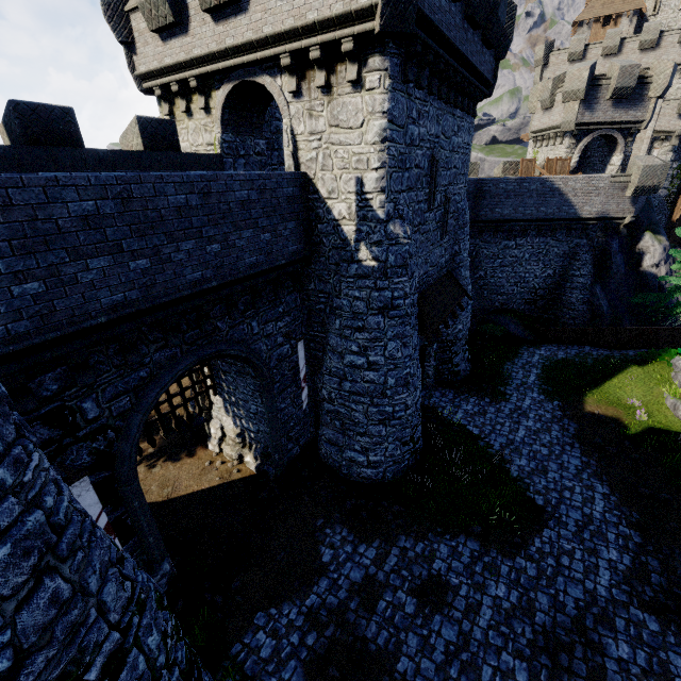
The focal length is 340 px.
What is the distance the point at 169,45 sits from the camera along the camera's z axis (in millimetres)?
11164

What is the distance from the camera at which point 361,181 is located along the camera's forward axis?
10.0 m

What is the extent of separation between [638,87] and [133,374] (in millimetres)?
34268

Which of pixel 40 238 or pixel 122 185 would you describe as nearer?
pixel 40 238

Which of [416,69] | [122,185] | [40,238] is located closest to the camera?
[40,238]

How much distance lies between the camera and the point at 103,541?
512 cm

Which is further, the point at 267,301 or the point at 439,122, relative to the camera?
the point at 439,122

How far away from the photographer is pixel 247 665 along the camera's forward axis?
841 centimetres

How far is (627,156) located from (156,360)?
33888 millimetres

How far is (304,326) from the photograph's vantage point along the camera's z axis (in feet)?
43.7

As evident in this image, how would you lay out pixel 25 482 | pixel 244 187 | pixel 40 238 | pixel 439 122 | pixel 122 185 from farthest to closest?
1. pixel 439 122
2. pixel 244 187
3. pixel 122 185
4. pixel 40 238
5. pixel 25 482

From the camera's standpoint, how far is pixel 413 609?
30.9 ft

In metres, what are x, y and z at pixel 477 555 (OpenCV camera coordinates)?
(4.29, 6.75, 10.67)

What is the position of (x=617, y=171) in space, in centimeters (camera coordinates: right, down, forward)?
(2069, -1259, 2542)

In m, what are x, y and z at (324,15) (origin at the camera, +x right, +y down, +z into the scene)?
(-0.41, -8.00, 8.38)

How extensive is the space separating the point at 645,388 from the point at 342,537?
16.9 meters

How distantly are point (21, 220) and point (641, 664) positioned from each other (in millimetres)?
15758

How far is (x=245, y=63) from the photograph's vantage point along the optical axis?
33.2 feet

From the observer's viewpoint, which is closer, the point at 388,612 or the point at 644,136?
the point at 388,612

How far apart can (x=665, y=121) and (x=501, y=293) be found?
26.1 metres

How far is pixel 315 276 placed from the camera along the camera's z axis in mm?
12273

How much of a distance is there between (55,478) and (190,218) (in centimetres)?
565

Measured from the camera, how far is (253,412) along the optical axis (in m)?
13.3
